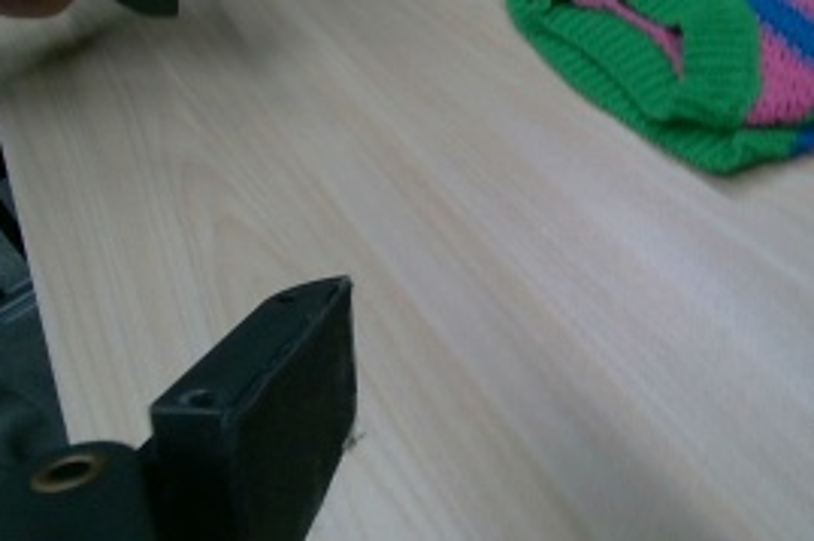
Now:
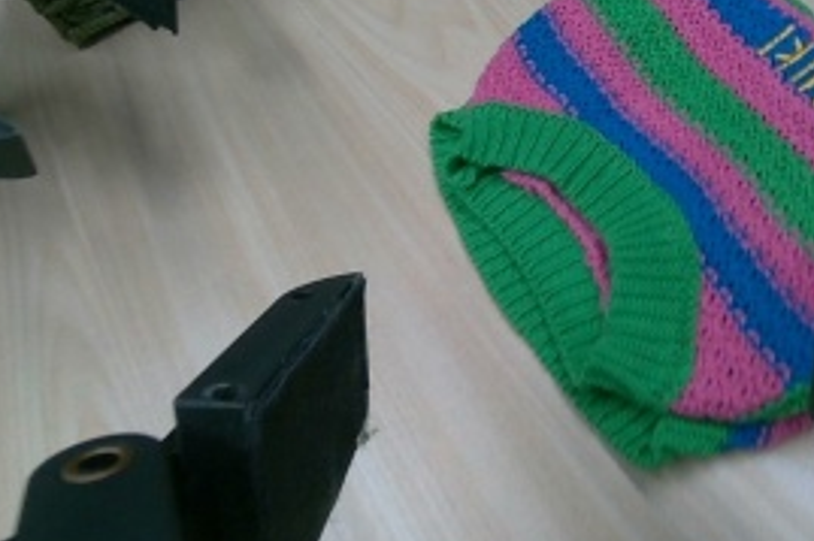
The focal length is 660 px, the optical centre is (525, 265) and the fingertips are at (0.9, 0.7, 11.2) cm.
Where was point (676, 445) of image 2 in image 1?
[754, 144]
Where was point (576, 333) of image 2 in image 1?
[654, 94]
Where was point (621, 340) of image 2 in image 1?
[698, 76]
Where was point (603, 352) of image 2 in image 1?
[683, 86]
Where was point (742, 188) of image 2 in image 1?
out of view
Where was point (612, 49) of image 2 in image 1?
out of view
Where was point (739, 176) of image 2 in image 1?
out of view
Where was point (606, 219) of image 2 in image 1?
[671, 12]
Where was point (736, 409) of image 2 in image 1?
[803, 107]
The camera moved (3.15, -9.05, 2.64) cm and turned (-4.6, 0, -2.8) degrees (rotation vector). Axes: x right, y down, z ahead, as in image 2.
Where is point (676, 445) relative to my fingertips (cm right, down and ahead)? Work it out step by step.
Same point in image 1: (754, 144)
Lens distortion: small
With the camera's turn undone = (754, 144) rotated by (4.6, 0, 2.8) degrees = (765, 100)
Disparity in y = 100 - 445 = -345 px
Pixels from centre = 100 - 265 = -165 px
Depth = (focal length · move down - pixels from centre · move ahead) / disparity = (660 · (-9.05) - (-165) · 2.64) / (-345) = (-5973 - (-435.6)) / (-345) = -5537.4 / (-345) = 16.1 cm
Right of the camera = (x - centre x) · depth / focal length = (676 - 525) · 16.1 / 660 = 3.7 cm
Down from the camera = (y - centre y) · depth / focal length = (445 - 265) · 16.1 / 660 = 4.4 cm
Offset = (right, down, depth) - fingertips = (3.7, 4.4, 16.1) - (0.9, 0.7, 11.2) = (2.8, 3.7, 4.9) cm
Between the fingers? no
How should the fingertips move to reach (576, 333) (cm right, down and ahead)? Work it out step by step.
Same point in image 1: (654, 94)
Lens distortion: small
With the camera's turn undone = (654, 94) rotated by (4.6, 0, 2.8) degrees = (667, 43)
Disparity in y = 43 - 333 = -290 px
Pixels from centre = 43 - 265 = -222 px
Depth = (focal length · move down - pixels from centre · move ahead) / disparity = (660 · (-9.05) - (-222) · 2.64) / (-290) = (-5973 - (-586.08)) / (-290) = -5386.92 / (-290) = 18.6 cm
Right of the camera = (x - centre x) · depth / focal length = (576 - 525) · 18.6 / 660 = 1.4 cm
Down from the camera = (y - centre y) · depth / focal length = (333 - 265) · 18.6 / 660 = 1.9 cm
Offset = (right, down, depth) - fingertips = (1.4, 1.9, 18.6) - (0.9, 0.7, 11.2) = (0.5, 1.2, 7.4) cm
Between the fingers? no
